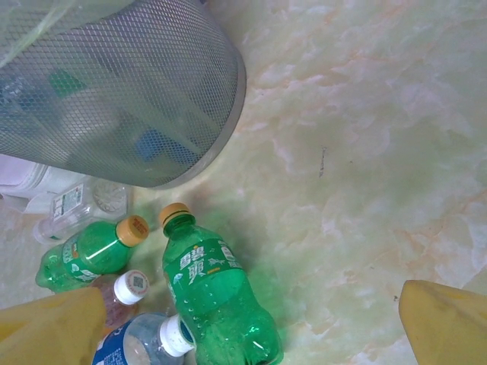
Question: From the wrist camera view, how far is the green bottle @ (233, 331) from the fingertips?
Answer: I estimate 11.8 cm.

